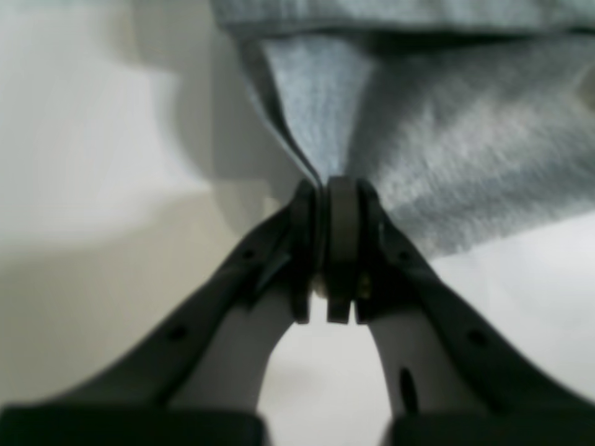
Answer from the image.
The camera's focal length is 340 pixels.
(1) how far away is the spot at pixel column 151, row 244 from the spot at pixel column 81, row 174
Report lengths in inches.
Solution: 1.5
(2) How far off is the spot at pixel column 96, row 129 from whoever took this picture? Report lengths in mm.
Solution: 129
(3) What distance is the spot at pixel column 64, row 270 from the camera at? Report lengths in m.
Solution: 0.135
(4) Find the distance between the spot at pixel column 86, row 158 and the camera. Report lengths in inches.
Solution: 5.2
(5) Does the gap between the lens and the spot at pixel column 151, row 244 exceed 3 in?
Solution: Yes
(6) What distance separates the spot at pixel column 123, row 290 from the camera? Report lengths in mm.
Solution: 131
